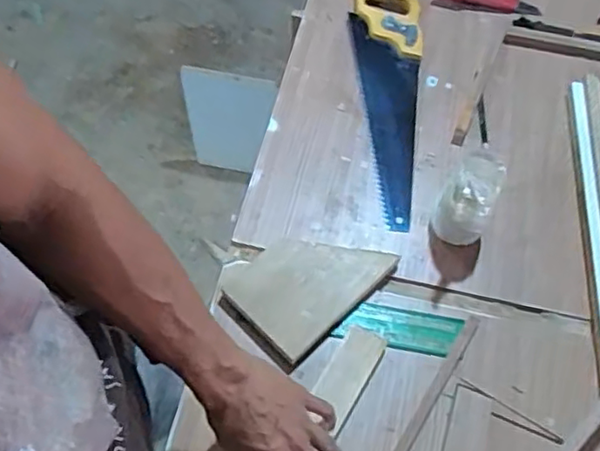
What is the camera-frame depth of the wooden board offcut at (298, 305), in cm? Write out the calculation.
Edge pixels: (277, 364), (392, 254)
Actual size across the view ~ 18.0 cm
Size in the image = sqrt((392 - 277)**2 + (364 - 254)**2) = 159 px
Focal length ~ 630 px
Distance from the camera = focal length * actual size / size in the image = 630 * 18.0 / 159 = 71.3 cm
